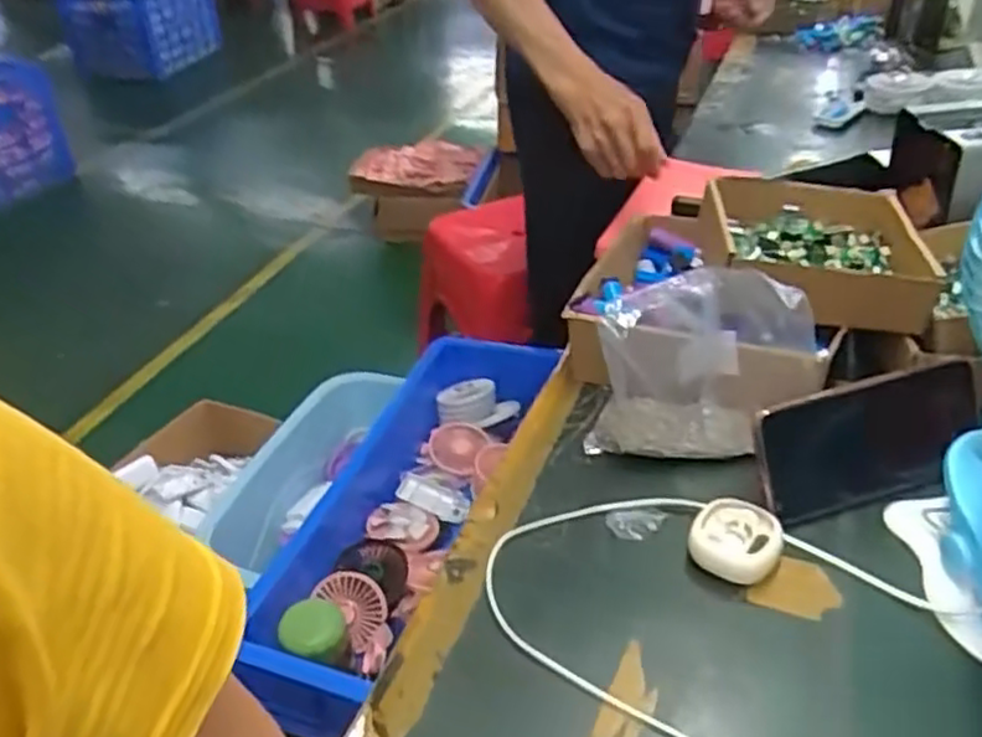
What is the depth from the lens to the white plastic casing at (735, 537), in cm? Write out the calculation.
Edge pixels: (687, 541), (783, 541)
Real size across the view ~ 6.4 cm
Size in the image = 783 - 687 = 96 px
Focal length ~ 800 px
Distance from the camera = focal length * real size / size in the image = 800 * 6.4 / 96 = 53.3 cm
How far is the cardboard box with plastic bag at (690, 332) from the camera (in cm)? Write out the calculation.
Edge pixels: (569, 333), (844, 333)
Real size across the view ~ 21.1 cm
Size in the image = 844 - 569 = 275 px
Distance from the camera = focal length * real size / size in the image = 800 * 21.1 / 275 = 61.4 cm
